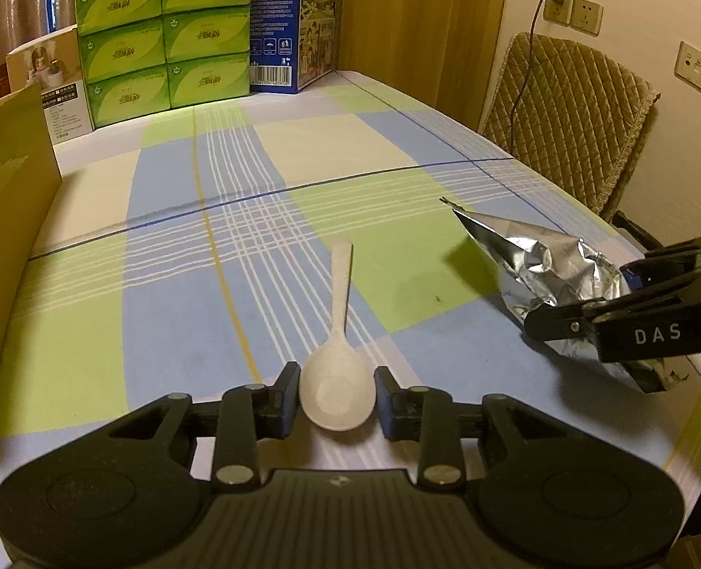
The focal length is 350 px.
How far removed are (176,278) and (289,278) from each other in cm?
7.6

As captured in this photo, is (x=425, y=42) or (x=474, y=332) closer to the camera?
(x=474, y=332)

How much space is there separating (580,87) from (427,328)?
2.563 ft

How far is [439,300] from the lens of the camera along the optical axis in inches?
8.55

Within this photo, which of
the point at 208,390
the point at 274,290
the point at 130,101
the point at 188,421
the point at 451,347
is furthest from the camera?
the point at 130,101

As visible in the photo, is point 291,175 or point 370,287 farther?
point 291,175

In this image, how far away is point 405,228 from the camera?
27.1 centimetres

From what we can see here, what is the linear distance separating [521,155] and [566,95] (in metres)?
0.210

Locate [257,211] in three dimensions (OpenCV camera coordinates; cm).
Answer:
(-7.4, -5.8, 27.2)

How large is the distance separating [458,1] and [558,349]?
2.953 feet

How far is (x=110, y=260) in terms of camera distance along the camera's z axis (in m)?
0.218

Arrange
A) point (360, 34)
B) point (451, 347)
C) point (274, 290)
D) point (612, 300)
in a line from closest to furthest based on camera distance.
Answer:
1. point (612, 300)
2. point (451, 347)
3. point (274, 290)
4. point (360, 34)

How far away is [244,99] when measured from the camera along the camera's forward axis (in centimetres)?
49.1

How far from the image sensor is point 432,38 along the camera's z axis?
27.63 inches

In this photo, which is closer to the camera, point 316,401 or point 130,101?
point 316,401

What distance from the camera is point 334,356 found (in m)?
0.161

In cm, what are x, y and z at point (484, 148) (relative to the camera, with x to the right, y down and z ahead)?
(17.7, -17.8, 41.8)

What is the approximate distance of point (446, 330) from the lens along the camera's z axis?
20.0 centimetres

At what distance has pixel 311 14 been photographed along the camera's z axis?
1.507 ft

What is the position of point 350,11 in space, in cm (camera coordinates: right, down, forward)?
(0.5, -57.2, 57.9)

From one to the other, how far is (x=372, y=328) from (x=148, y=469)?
152 mm

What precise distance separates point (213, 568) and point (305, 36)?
0.628 m

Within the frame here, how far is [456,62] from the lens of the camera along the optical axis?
2.573ft
